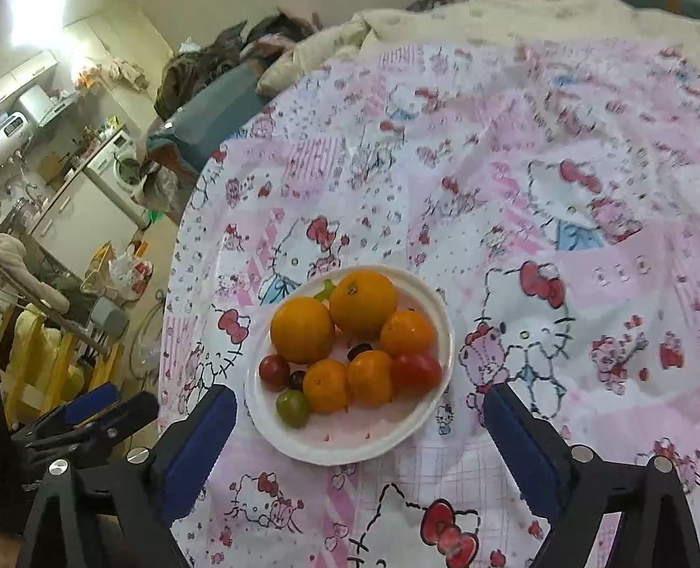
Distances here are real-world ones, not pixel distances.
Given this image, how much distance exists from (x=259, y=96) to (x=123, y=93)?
2486 millimetres

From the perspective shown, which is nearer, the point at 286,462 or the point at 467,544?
the point at 467,544

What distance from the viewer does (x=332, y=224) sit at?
40.7 cm

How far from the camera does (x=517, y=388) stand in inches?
8.23

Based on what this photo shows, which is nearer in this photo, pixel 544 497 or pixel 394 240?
pixel 544 497

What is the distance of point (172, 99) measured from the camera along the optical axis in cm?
73.1

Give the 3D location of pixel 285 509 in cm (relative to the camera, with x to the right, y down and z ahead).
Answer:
(-5.7, 19.4, 22.8)

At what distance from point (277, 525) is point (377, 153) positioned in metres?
0.46

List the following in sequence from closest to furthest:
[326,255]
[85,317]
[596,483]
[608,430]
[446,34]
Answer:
[596,483] < [608,430] < [326,255] < [446,34] < [85,317]

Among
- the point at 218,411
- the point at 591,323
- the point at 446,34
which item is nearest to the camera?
the point at 218,411

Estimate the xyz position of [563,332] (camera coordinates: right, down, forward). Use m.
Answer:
(0.168, 0.037, 0.216)

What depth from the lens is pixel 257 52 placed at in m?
0.73

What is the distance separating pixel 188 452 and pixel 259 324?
0.951ft

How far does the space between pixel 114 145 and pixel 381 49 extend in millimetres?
2537

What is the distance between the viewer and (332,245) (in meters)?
0.38

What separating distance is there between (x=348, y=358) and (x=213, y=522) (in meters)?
0.21

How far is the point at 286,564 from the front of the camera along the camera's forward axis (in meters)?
0.19

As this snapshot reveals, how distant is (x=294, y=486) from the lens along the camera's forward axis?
9.42 inches

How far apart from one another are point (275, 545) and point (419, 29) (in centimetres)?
99.0

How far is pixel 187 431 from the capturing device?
0.08m

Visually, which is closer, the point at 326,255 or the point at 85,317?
the point at 326,255

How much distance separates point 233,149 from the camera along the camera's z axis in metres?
0.51

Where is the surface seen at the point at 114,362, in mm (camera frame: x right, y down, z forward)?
(-1043, 330, 1128)
